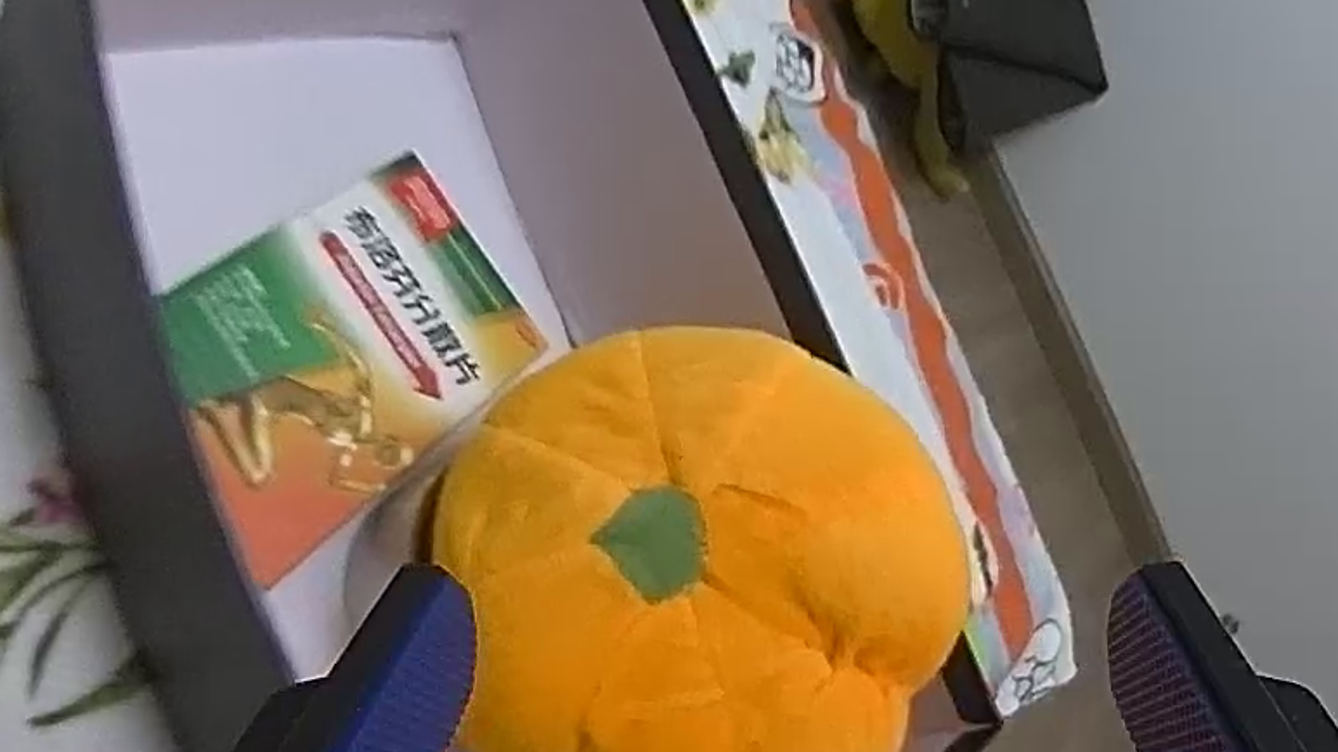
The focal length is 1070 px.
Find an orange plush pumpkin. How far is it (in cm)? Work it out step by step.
Position in the image: (706, 546)
Edges: (452, 466), (911, 699)
Size in the image = √((911 − 452)² + (699 − 466)²) = 515 px
True size ≈ 13.3 cm
Distance from the camera = focal length × true size ÷ size in the image = 1070 × 13.3 ÷ 515 = 27.6 cm
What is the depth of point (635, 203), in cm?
37.9
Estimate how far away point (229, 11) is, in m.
0.322
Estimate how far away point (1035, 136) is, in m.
1.922
